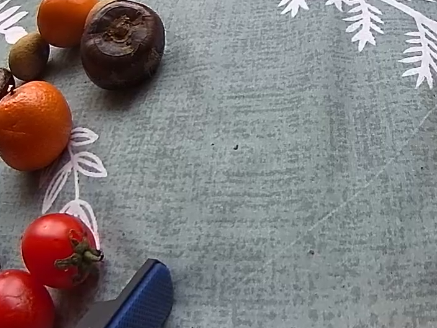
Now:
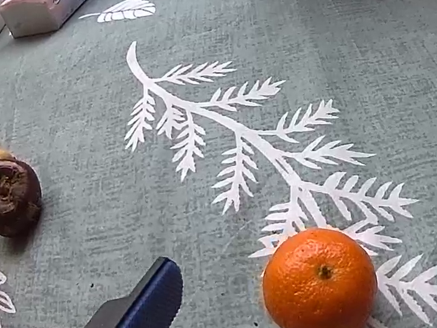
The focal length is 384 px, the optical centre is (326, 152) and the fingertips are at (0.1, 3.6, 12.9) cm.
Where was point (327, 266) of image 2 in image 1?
out of view
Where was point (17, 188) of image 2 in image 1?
[139, 31]
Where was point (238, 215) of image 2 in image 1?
[432, 92]
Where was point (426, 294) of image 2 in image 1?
out of view
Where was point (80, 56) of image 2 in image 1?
out of view
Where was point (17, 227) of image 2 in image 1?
[128, 76]
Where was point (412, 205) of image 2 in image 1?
out of view
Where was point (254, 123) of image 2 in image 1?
[432, 15]
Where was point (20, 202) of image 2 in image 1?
[140, 46]
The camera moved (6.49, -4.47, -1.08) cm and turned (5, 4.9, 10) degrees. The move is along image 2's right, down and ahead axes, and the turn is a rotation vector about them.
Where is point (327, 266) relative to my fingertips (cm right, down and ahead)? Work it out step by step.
Same point in image 1: out of view, so can't triangulate
Estimated depth: about 11.8 cm
Right of the camera = (x - centre x) * depth / focal length = (327 - 326) * 11.8 / 384 = 0.0 cm
Down from the camera = (y - centre y) * depth / focal length = (266 - 152) * 11.8 / 384 = 3.5 cm
Offset = (right, down, depth) - fingertips = (0.0, 3.5, 11.8) - (0.1, 3.6, 12.9) = (-0.1, -0.1, -1.1) cm
Would the fingertips close on that exact spot? yes
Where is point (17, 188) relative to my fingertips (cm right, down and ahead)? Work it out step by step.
Same point in image 1: (139, 31)
Lens distortion: too large to triangulate
Estimated depth: about 15.8 cm
Right of the camera: about -16.9 cm
Down from the camera: about 2.0 cm
Offset = (right, down, depth) - fingertips = (-16.9, 2.0, 15.8) - (0.1, 3.6, 12.9) = (-17.0, -1.6, 2.9) cm
Would the fingertips close on that exact spot? no
